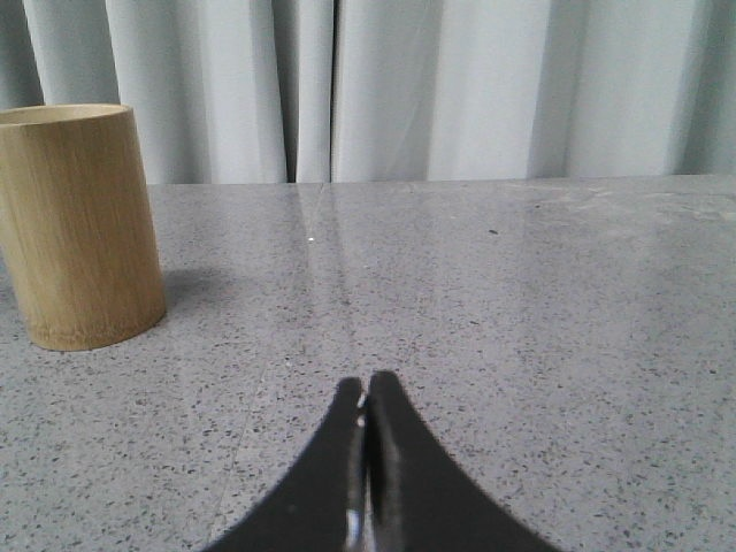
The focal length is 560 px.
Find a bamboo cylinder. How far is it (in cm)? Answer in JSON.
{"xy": [77, 240], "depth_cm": 30.1}
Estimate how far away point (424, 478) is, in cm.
7.5
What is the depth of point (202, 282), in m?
0.414
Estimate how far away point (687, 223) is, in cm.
51.2
